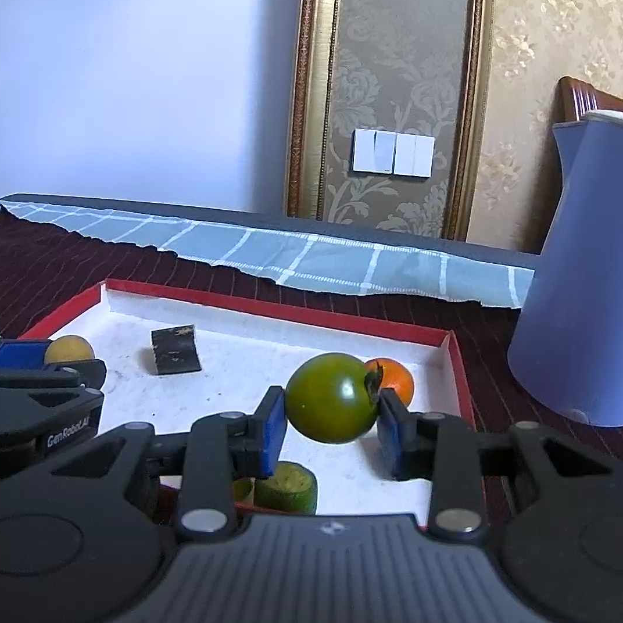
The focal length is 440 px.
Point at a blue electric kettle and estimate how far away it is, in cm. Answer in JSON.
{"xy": [619, 277], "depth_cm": 25.5}
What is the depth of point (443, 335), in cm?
33.6
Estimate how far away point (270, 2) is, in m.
0.789
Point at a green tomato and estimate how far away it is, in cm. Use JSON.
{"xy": [332, 405], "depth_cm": 12.6}
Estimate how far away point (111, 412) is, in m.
0.261
